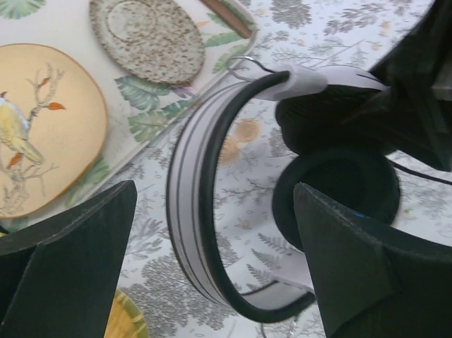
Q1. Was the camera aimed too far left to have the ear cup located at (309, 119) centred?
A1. yes

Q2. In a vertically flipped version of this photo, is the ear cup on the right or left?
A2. right

